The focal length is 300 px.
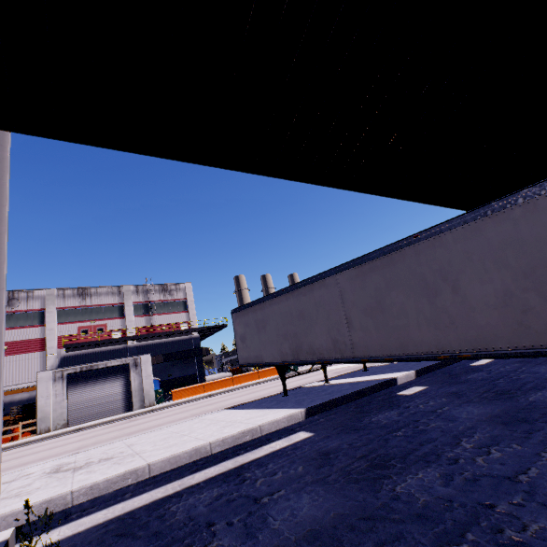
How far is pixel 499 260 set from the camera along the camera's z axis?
5.62m

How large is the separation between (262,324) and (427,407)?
22.1 feet

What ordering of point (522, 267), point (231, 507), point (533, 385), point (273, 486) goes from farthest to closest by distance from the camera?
point (533, 385), point (522, 267), point (273, 486), point (231, 507)

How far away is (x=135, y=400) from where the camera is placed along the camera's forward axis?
27384 millimetres

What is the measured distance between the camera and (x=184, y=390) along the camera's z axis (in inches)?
1171

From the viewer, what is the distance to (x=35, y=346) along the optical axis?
3124 cm

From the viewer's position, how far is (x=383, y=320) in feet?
25.4

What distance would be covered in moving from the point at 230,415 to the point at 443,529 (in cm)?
747

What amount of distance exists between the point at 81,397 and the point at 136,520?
26.6 metres

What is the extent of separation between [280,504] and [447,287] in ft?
16.9

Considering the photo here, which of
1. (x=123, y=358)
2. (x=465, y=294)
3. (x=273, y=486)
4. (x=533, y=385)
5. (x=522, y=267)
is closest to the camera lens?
(x=273, y=486)

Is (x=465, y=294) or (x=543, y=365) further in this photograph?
(x=543, y=365)

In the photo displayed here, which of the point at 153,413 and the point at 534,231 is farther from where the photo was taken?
the point at 153,413

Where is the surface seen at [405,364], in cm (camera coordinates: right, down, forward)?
(592, 414, 1350)

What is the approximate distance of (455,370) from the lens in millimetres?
12069

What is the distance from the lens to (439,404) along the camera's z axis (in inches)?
308

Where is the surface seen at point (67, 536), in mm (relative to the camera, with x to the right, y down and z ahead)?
(-3176, 4067, 4470)

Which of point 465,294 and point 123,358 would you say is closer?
point 465,294

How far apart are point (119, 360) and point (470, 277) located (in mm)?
29850

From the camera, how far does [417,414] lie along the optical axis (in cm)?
729

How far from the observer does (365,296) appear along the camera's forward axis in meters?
8.17

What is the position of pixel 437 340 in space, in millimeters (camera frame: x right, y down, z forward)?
(3579, 1485, 6600)

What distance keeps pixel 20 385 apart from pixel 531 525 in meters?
39.7
